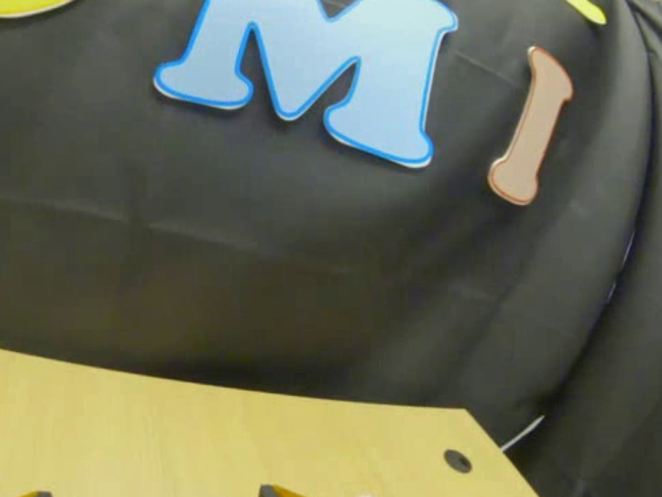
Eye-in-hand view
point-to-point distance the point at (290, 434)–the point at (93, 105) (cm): 60.5
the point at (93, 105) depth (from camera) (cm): 53.8
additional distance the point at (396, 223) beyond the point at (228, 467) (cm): 31.1
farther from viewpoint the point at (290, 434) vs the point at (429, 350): point at (429, 350)
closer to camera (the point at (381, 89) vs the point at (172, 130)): point at (172, 130)
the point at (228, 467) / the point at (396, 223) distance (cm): 50.4
